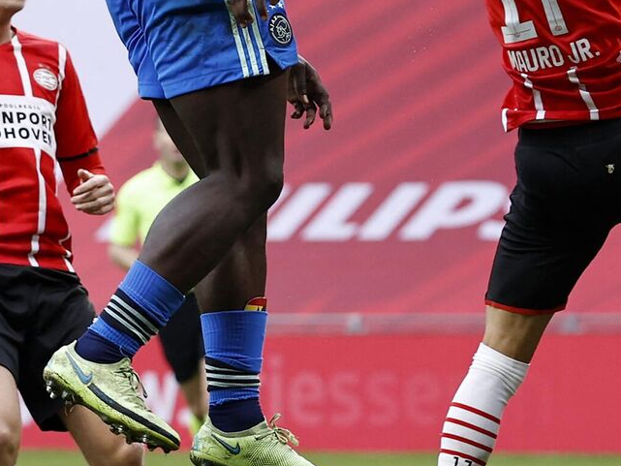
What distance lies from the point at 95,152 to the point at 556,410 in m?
21.2

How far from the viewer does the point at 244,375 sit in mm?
11714

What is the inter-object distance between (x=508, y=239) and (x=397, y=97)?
2883cm

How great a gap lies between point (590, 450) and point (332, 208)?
828cm

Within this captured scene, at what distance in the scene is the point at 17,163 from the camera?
39.7 feet

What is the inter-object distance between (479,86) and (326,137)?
188cm

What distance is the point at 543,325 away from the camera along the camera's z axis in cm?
1349

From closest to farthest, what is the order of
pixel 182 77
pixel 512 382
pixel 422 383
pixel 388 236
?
pixel 182 77 < pixel 512 382 < pixel 422 383 < pixel 388 236

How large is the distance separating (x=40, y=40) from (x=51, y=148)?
1.60ft

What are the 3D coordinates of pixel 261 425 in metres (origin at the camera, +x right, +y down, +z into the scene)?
(-0.13, 0.51, 11.70)

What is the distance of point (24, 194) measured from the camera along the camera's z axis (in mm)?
12092

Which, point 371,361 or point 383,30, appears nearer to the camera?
point 371,361

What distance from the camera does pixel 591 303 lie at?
1501 inches

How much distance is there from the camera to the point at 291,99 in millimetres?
12197

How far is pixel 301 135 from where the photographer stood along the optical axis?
140 feet

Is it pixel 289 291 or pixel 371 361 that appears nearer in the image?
pixel 371 361

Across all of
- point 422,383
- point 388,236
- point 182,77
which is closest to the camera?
point 182,77

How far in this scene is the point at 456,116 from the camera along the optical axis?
41.3 metres

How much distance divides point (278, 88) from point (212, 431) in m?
0.96

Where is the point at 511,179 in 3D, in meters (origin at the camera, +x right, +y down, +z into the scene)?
(1.81, -0.48, 39.93)

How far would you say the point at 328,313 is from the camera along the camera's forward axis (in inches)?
1585

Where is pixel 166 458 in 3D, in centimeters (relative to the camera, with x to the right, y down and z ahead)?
(-109, 170, 3361)
